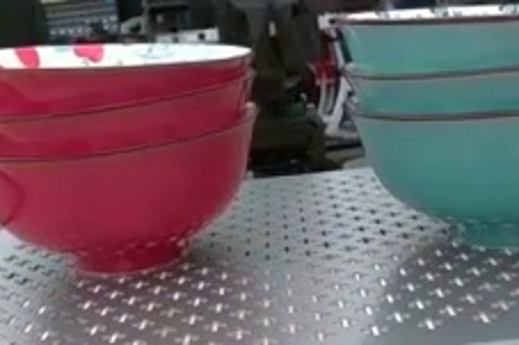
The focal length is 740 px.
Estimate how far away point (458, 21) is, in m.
0.220
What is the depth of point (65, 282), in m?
0.284
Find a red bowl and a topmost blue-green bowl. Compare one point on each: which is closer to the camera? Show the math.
Red bowl: pixel (113, 209), depth ~ 25.3 cm
Topmost blue-green bowl: pixel (442, 39), depth ~ 22.2 cm
Comparison: 22.2 < 25.3
Closer: topmost blue-green bowl
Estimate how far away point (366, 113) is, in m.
0.256
